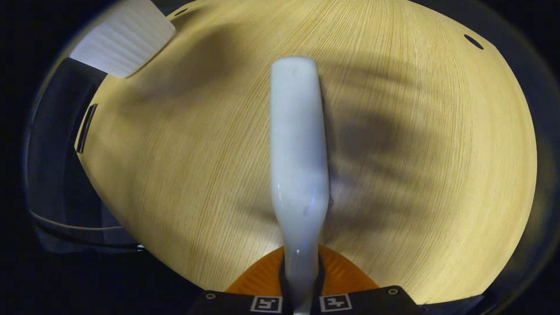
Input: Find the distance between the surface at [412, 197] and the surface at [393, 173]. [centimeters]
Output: about 3.0 centimeters
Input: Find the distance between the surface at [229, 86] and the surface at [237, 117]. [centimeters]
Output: about 4.5 centimeters
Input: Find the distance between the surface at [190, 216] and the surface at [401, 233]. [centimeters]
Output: about 20.2 centimeters
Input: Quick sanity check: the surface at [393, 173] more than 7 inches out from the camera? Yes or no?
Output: no
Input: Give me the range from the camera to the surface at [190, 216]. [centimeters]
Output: about 17.0 centimeters
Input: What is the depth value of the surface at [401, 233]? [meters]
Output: about 0.126 meters
